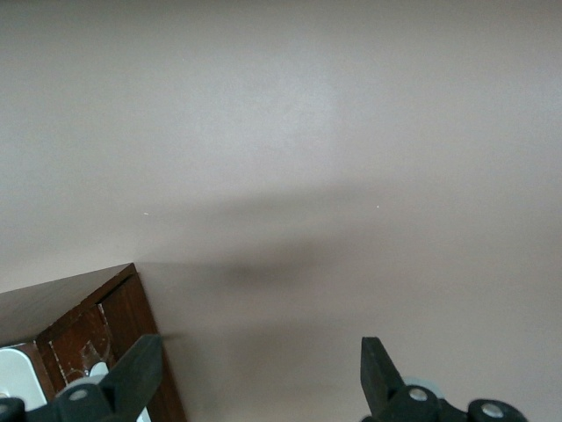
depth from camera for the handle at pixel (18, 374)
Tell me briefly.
Looks like 28.1 cm.
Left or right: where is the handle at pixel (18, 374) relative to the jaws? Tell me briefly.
Left, as far as I can tell.
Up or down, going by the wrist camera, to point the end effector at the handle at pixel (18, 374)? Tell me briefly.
That's a move down.
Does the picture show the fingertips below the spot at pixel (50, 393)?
No.
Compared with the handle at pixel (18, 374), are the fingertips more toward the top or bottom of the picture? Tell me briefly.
The fingertips are nearer the top of the picture than the handle at pixel (18, 374).
